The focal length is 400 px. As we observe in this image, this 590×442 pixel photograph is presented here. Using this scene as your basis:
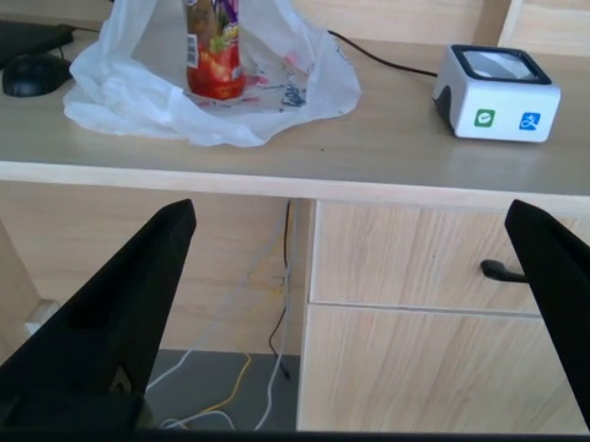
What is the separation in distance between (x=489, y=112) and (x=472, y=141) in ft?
0.103

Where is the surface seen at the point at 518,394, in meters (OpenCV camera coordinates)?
(0.288, 0.225, 0.493)

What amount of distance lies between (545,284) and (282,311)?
3.377ft

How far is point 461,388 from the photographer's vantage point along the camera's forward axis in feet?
1.612

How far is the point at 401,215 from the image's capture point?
1.117ft

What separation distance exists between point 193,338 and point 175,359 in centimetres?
8.1

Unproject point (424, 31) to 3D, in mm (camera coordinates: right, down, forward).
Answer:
(225, -329, 688)

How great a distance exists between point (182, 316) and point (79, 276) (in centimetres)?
28.5

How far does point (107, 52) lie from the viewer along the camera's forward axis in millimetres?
390

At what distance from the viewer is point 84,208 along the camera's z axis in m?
0.946

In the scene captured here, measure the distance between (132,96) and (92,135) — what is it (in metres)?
0.083

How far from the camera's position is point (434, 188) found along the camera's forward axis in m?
0.320

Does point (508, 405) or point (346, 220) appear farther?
point (508, 405)

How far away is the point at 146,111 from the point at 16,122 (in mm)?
160

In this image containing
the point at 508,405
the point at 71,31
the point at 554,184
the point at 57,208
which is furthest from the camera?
the point at 57,208

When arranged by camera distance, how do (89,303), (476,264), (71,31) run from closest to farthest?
(89,303) → (476,264) → (71,31)

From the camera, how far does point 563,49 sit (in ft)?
2.261

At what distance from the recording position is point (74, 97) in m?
0.403

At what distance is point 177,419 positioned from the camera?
109.7cm

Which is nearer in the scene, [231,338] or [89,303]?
[89,303]

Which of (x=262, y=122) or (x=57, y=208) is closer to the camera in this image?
(x=262, y=122)

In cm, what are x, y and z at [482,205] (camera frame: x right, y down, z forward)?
(15.6, -1.2, 32.5)

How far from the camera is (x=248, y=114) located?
0.341m
